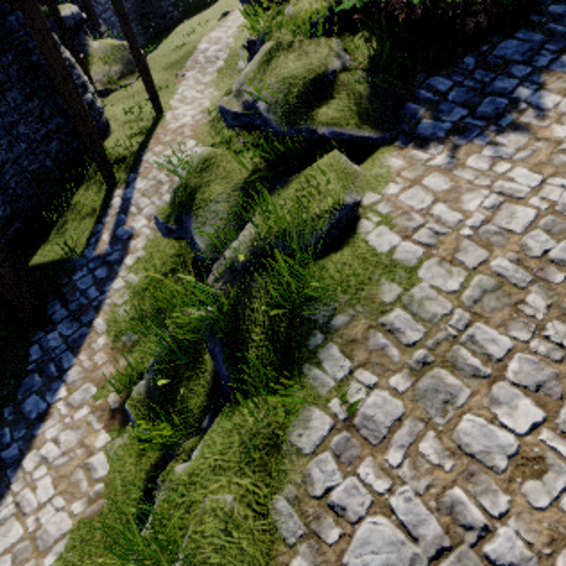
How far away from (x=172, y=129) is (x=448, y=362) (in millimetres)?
10679

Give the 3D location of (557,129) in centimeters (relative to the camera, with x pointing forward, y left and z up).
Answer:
(608, -302, 169)

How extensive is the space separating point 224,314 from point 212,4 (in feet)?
91.5

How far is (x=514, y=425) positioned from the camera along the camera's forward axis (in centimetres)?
435

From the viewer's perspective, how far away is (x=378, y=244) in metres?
5.68

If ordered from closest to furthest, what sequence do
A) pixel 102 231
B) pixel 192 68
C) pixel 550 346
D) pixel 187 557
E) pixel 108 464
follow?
1. pixel 187 557
2. pixel 550 346
3. pixel 108 464
4. pixel 102 231
5. pixel 192 68

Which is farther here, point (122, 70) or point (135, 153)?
point (122, 70)

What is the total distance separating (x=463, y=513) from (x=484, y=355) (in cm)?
123

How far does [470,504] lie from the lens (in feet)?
13.6

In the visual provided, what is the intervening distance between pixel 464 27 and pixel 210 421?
249 inches

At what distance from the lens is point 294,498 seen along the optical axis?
4.49 meters

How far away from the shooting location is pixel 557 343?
15.1ft

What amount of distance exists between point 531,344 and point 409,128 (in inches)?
134

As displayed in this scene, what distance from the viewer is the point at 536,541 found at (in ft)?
12.8

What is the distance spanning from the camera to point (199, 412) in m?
5.90

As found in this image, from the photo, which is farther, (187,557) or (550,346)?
(550,346)

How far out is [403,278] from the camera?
534cm

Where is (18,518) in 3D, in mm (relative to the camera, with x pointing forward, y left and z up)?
(7098, 3089, -2718)

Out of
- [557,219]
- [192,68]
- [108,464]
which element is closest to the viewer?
[557,219]

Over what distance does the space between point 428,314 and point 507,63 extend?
4.03 meters

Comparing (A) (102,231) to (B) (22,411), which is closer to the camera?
(B) (22,411)

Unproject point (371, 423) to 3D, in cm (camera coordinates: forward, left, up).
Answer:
(465, -70, -109)

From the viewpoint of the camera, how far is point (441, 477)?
4281 mm
